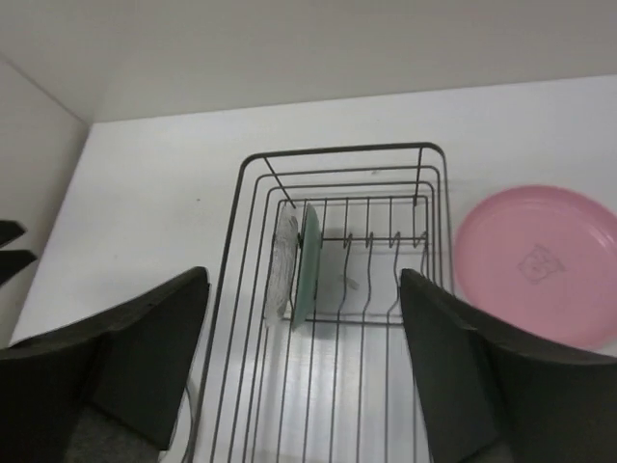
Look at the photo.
**Tell me the distance from the camera to pixel (x=187, y=345).**
4.9in

**pixel (x=83, y=410) vs pixel (x=291, y=160), which is further away**
pixel (x=291, y=160)

**Need the closer of pixel (x=306, y=424) and pixel (x=253, y=165) to the camera.**
pixel (x=306, y=424)

**From the camera, how far is pixel (x=217, y=397)?**
19.2in

**From the viewpoint of this shot, is pixel (x=232, y=400) under 8.8in away? Yes or no?**
no

